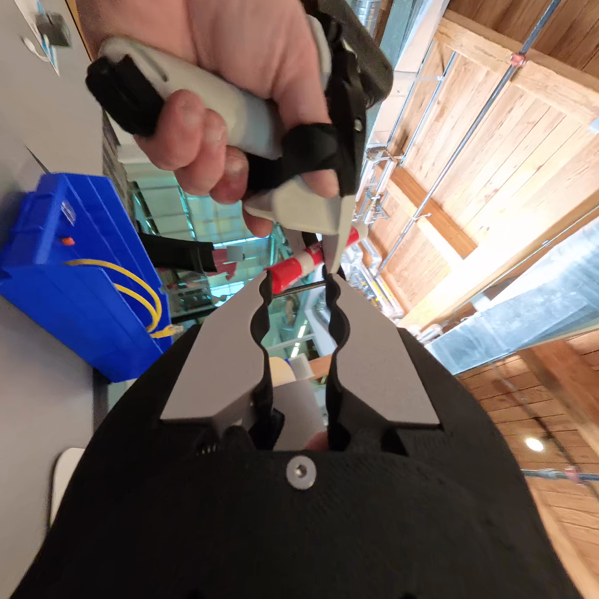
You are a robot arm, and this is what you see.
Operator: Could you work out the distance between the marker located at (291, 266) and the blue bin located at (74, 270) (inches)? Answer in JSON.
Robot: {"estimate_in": 10}
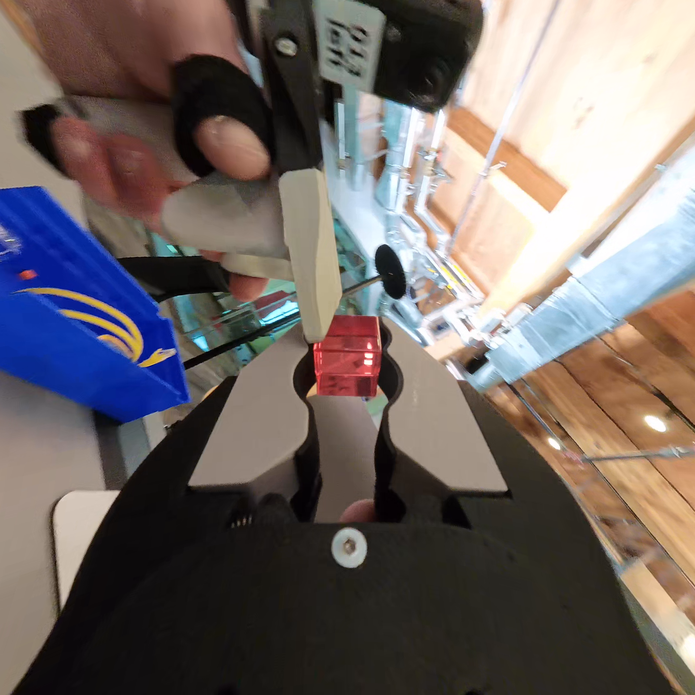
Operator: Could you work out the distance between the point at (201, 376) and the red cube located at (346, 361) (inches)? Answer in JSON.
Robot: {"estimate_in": 149}
